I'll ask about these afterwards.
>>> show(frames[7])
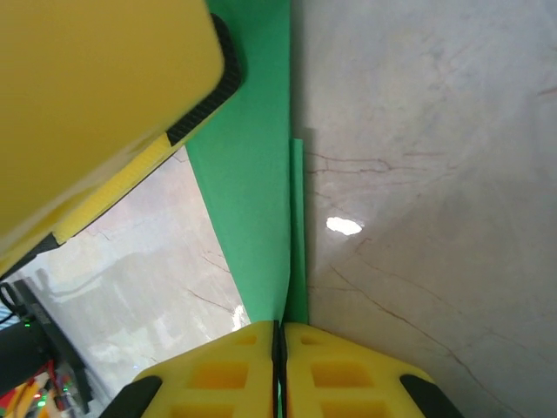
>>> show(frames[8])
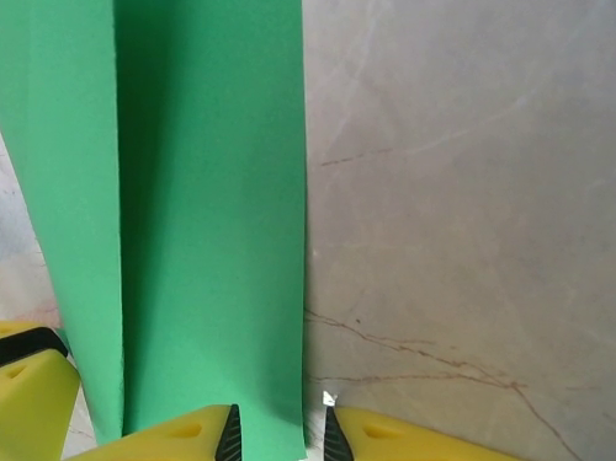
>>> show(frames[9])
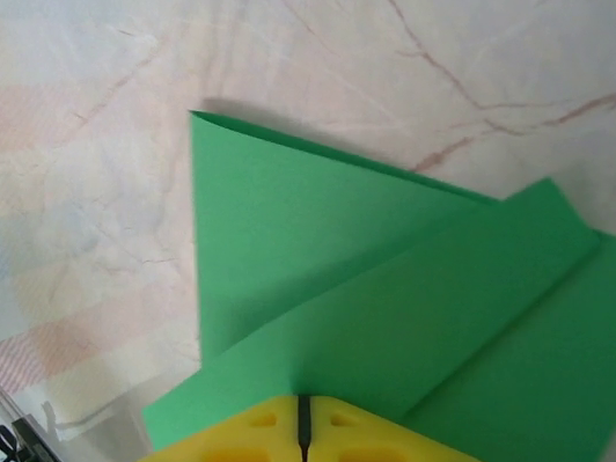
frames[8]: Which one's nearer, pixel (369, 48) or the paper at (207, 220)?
pixel (369, 48)
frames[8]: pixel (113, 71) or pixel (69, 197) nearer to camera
pixel (113, 71)
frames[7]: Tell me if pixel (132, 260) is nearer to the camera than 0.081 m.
Nope
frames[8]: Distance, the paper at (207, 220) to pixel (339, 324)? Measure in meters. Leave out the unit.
0.029
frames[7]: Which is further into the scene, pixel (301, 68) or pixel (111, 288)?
pixel (111, 288)
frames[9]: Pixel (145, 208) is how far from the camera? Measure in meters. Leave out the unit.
0.139
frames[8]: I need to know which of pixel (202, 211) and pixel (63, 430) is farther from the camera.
pixel (63, 430)
